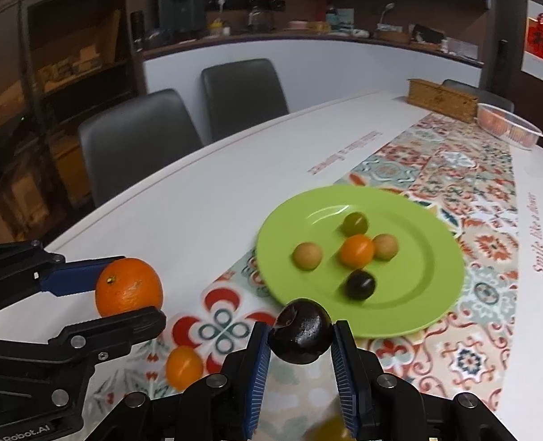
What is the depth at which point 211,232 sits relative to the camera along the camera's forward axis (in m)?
0.335

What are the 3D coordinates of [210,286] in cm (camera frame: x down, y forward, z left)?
(6.5, 26.6, 6.2)

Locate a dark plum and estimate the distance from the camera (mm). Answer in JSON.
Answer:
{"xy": [304, 337], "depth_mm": 99}

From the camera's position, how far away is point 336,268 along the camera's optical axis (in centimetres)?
26.5

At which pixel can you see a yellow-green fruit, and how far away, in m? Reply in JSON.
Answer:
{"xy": [330, 434], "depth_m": 0.130}

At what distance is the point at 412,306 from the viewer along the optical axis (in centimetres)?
20.8

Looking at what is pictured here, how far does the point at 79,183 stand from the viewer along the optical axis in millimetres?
866

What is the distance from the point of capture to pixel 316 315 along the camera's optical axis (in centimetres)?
10.6

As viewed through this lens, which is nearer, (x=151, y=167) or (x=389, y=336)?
(x=389, y=336)

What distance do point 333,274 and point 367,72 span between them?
6.507ft

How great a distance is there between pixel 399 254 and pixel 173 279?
24.4 centimetres

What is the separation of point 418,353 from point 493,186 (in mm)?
403

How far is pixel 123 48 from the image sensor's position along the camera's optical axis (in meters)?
0.787

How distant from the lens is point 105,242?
0.344 m

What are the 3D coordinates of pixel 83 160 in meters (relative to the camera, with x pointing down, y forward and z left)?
(-0.199, 0.686, 0.571)

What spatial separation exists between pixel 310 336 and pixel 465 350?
18.4 cm

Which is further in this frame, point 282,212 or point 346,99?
point 346,99

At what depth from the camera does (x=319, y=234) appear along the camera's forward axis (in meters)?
0.307

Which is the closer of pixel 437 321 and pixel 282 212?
pixel 437 321
